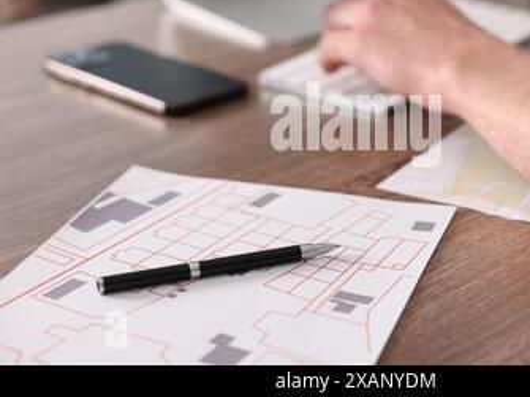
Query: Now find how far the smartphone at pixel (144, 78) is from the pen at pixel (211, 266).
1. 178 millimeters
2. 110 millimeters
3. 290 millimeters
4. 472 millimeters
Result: 3. 290 millimeters
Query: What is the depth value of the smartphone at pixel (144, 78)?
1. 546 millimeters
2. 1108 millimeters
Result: 2. 1108 millimeters
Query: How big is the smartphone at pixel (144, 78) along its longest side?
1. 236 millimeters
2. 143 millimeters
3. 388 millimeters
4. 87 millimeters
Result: 2. 143 millimeters
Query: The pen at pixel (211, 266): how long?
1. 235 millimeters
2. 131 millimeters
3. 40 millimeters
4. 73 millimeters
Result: 2. 131 millimeters
